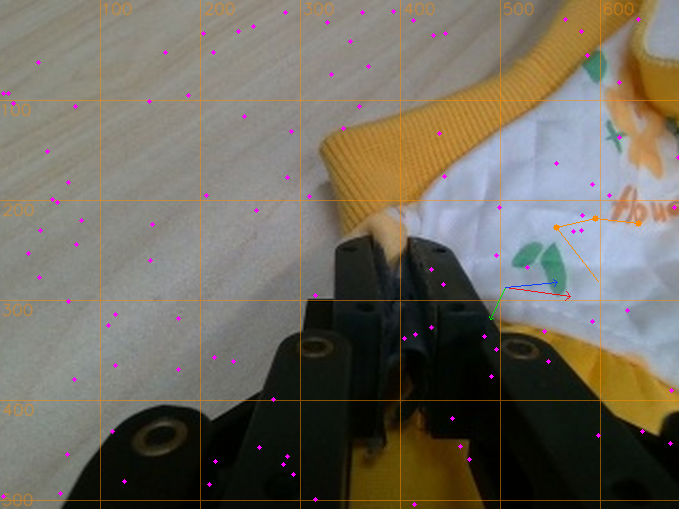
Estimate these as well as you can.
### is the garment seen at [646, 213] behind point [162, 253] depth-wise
no

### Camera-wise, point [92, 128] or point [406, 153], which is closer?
point [406, 153]

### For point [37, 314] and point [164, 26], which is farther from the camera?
point [164, 26]

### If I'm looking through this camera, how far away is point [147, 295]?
11.0 cm

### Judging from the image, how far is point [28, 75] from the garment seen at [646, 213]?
15.8 cm

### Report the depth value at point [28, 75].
12.7 cm

